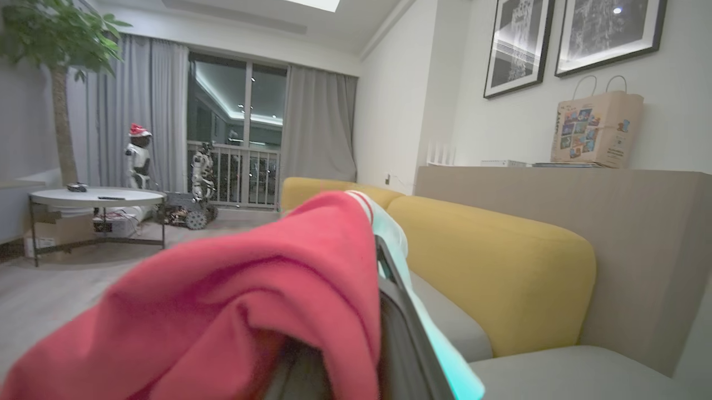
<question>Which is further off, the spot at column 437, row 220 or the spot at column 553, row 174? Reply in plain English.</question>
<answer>The spot at column 437, row 220 sits farther back.</answer>
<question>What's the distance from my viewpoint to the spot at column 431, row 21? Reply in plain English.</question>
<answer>That's 2.09 metres.</answer>
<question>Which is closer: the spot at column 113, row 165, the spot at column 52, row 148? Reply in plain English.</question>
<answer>the spot at column 52, row 148</answer>
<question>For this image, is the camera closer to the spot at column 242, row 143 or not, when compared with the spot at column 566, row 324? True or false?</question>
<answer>False</answer>
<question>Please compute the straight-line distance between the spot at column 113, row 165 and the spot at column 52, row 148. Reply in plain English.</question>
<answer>About 0.66 metres apart.</answer>
